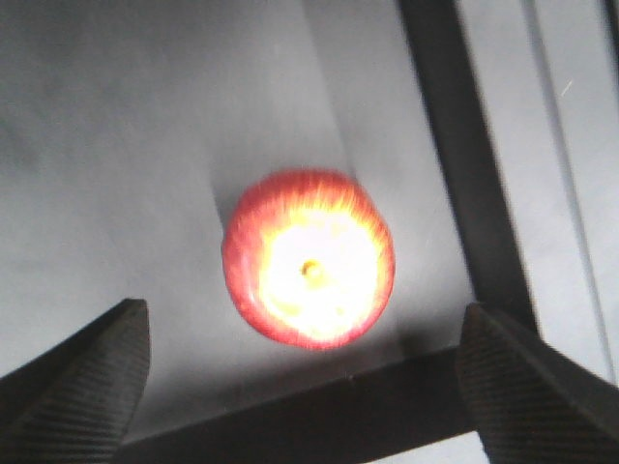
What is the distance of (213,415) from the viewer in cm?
26.8

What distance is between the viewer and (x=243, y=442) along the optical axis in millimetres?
246

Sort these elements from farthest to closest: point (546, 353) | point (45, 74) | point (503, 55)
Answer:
point (45, 74)
point (503, 55)
point (546, 353)

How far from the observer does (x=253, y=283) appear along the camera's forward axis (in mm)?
187

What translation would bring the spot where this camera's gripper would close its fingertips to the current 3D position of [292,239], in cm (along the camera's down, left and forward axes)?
(-2.1, 0.7, 6.5)

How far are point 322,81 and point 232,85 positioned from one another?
0.149ft

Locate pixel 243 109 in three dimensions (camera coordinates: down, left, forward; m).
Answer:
(-0.054, 0.034, 0.243)

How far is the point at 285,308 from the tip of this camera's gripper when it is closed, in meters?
0.070

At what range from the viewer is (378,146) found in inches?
9.78

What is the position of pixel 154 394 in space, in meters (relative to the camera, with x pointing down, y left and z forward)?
(0.099, 0.086, 0.264)

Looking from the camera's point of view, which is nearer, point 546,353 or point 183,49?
point 546,353

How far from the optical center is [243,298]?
7.44 inches

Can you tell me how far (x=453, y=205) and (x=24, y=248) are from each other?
22.5cm

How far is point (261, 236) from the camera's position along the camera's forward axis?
0.186 m

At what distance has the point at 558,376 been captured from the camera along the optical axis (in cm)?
8.4

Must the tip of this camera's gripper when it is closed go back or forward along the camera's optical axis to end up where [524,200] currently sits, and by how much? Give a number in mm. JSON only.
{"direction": "forward", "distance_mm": 77}

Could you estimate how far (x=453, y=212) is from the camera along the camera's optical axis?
258mm

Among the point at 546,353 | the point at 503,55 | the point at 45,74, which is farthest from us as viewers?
the point at 45,74

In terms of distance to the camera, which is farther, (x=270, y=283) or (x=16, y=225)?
(x=16, y=225)

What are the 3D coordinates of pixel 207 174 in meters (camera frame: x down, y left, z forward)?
(-0.021, 0.053, 0.247)

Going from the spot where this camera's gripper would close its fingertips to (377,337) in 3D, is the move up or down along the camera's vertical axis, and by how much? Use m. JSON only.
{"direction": "down", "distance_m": 0.039}

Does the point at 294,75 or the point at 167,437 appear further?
the point at 167,437

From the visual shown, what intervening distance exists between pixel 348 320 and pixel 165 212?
0.377 ft

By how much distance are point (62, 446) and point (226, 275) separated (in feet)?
0.377

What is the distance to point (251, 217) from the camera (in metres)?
0.190

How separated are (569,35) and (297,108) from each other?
4.79 inches

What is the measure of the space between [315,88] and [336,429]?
17.1cm
